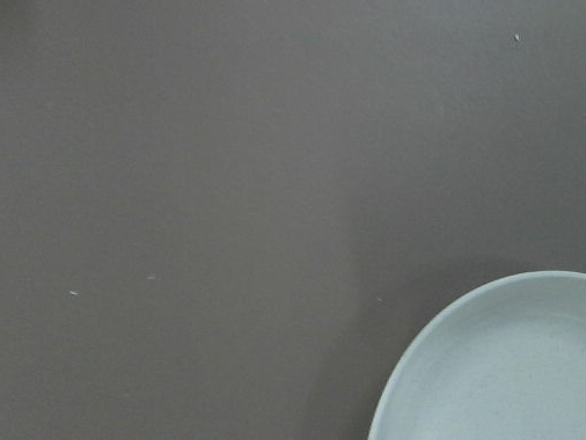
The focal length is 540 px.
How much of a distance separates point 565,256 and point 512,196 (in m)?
0.046

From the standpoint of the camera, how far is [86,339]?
0.271m

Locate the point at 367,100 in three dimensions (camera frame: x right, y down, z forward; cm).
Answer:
(4.5, -7.2, 32.2)

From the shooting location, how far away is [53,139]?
0.296 m

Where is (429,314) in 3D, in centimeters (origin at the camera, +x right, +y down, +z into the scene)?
(7.4, 5.2, 29.1)

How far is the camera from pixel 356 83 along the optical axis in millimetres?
324

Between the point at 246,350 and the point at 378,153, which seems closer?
the point at 246,350

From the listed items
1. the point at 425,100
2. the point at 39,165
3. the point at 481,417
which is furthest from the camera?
the point at 425,100

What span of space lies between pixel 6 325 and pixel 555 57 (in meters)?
0.358

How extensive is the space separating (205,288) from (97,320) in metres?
0.054

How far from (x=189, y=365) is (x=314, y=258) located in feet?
0.276

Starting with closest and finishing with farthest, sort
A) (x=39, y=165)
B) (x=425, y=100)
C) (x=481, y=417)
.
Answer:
1. (x=481, y=417)
2. (x=39, y=165)
3. (x=425, y=100)

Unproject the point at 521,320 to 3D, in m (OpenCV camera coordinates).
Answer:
(0.121, 0.053, 0.278)

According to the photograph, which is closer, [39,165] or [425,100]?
[39,165]

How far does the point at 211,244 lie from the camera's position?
0.289 m

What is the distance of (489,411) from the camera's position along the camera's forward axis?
268 millimetres

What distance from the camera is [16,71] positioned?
305 mm

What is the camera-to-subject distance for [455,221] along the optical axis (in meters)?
0.307

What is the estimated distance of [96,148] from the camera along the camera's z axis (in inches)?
11.70

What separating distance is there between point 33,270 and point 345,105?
0.191 m

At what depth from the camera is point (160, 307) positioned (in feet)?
0.913

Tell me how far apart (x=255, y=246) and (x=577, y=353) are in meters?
0.182

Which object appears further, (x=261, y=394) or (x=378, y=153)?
(x=378, y=153)
